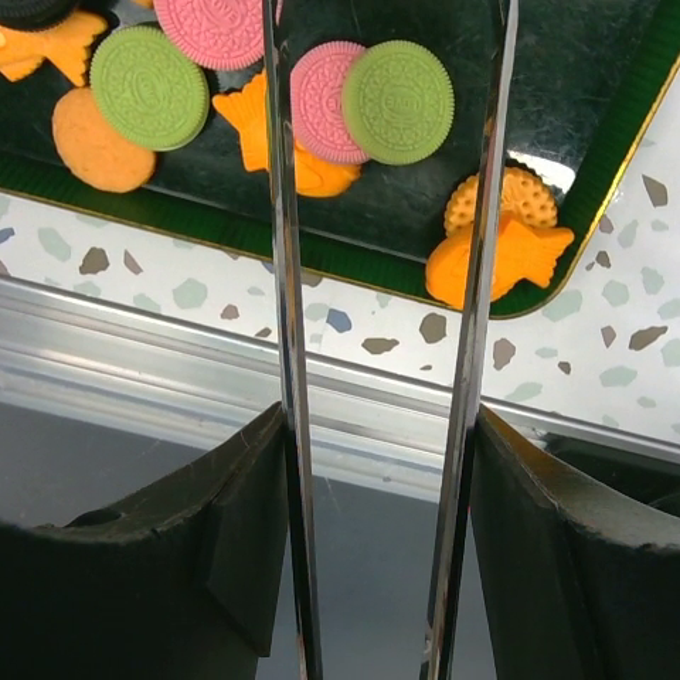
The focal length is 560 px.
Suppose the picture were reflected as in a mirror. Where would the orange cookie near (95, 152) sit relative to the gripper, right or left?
Right.
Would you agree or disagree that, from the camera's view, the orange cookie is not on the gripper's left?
Disagree.
